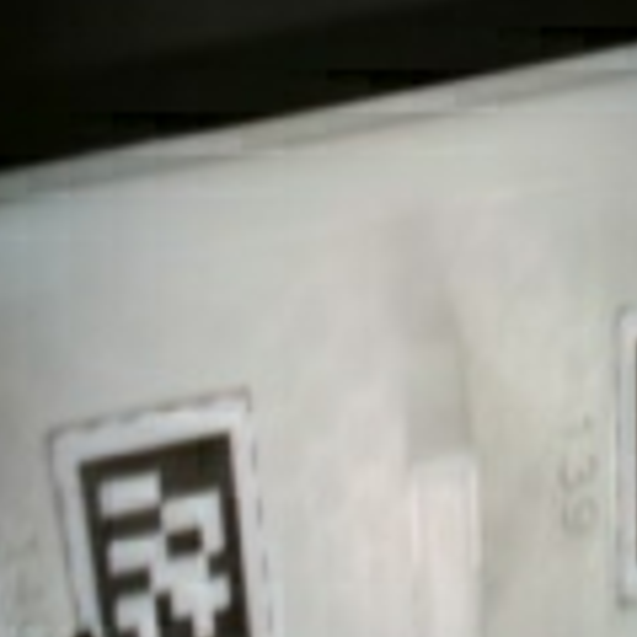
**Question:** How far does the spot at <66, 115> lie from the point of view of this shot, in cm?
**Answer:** 12.6 centimetres

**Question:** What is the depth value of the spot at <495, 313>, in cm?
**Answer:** 12.7 centimetres

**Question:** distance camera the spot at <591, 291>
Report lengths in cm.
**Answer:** 12.5 centimetres

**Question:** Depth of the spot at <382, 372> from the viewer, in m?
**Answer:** 0.130 metres

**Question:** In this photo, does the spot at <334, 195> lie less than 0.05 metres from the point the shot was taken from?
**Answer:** No

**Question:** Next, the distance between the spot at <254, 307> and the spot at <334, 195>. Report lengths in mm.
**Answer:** 16 millimetres

